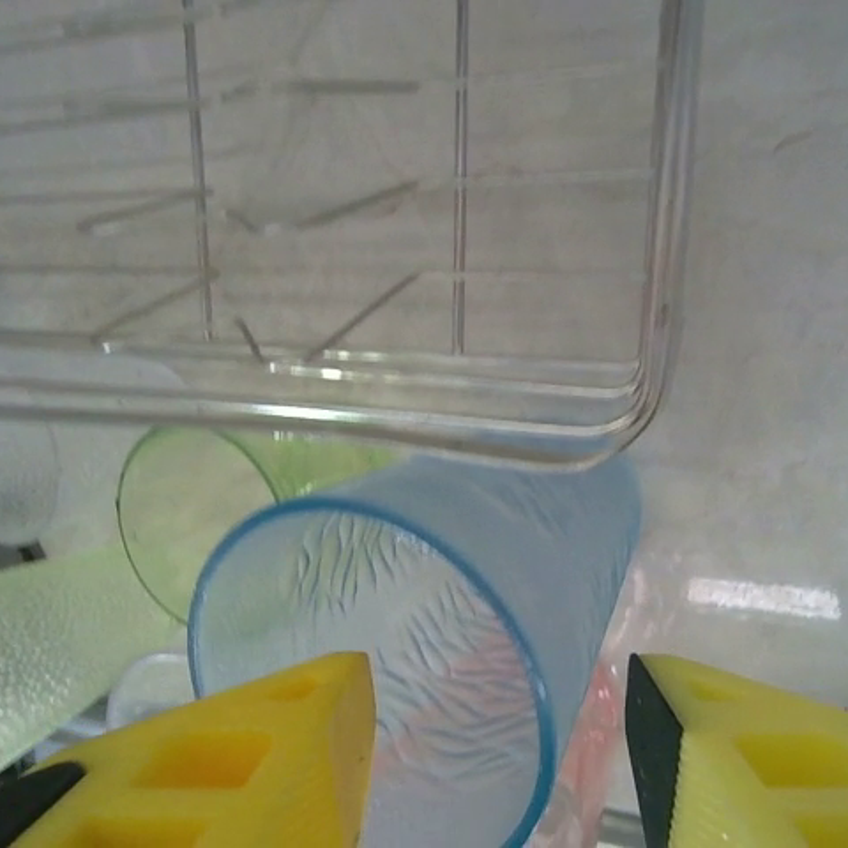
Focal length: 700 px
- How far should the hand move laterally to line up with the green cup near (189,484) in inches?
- 5 inches left, more or less.
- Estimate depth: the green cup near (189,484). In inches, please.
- Around 10 inches.
